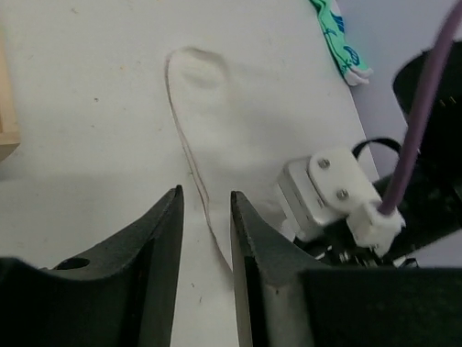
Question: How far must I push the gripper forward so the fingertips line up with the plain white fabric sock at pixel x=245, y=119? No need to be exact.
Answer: About 22 centimeters, forward only.

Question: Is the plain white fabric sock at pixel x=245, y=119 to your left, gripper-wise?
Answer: no

